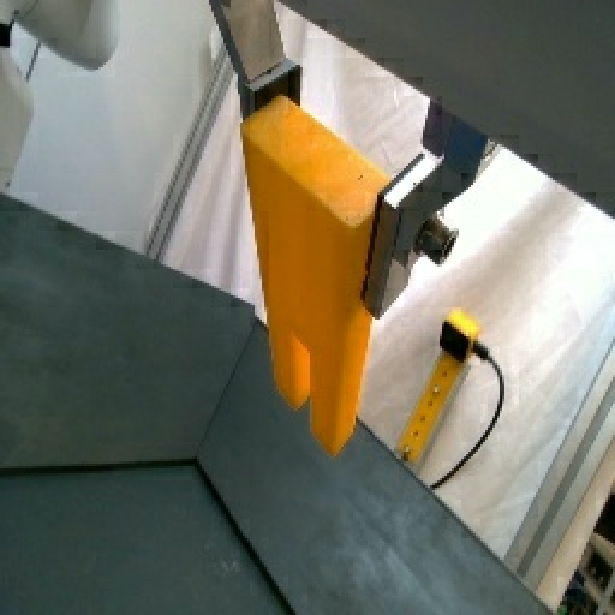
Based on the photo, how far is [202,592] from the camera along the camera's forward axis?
0.378 metres

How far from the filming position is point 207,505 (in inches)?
18.99

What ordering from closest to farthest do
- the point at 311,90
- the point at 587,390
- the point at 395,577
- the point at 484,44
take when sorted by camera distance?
the point at 484,44, the point at 395,577, the point at 587,390, the point at 311,90

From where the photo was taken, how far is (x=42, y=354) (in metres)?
0.386

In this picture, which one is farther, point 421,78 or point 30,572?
point 30,572

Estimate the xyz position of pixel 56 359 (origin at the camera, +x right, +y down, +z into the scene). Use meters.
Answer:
(-0.259, 0.039, 0.396)

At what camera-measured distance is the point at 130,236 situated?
1008mm

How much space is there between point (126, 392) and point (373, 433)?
0.334m

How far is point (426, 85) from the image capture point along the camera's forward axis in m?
0.069

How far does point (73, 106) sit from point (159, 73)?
0.699 feet

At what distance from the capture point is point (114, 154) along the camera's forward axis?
0.913 metres

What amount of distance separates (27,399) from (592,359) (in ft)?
2.200

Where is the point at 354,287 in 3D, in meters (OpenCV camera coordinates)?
(0.018, -0.006, 0.122)

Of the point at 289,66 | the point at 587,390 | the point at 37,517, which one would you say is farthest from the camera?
the point at 587,390

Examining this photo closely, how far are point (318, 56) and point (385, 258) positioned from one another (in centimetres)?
85.2

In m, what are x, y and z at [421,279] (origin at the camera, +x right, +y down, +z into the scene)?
(0.202, -0.038, 0.624)

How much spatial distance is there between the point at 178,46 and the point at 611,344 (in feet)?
3.270

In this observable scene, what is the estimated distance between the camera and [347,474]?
0.502 meters

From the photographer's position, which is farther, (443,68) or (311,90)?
(311,90)

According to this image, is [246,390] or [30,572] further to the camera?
[246,390]

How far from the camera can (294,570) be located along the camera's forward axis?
0.436 m

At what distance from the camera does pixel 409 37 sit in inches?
2.67

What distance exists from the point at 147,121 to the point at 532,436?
95.9 centimetres
